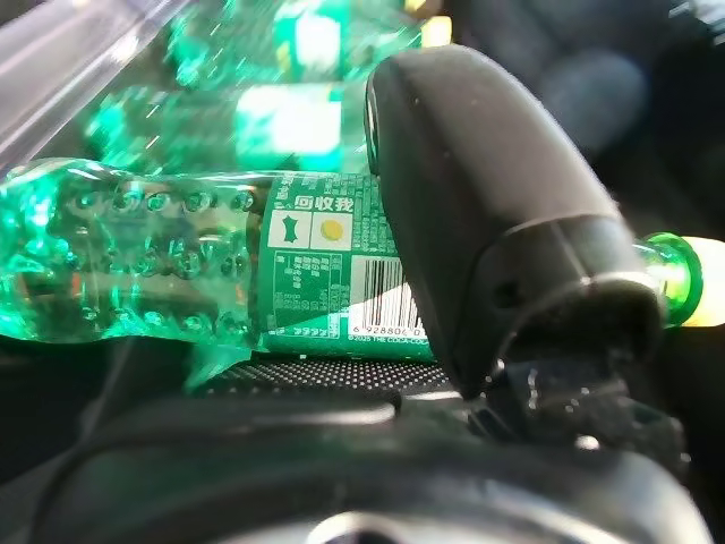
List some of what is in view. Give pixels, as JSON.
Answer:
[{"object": "bottle", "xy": [171, 277]}]

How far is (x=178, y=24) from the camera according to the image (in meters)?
0.274

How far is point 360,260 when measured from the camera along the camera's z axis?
88 millimetres

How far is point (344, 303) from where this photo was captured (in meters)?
0.090
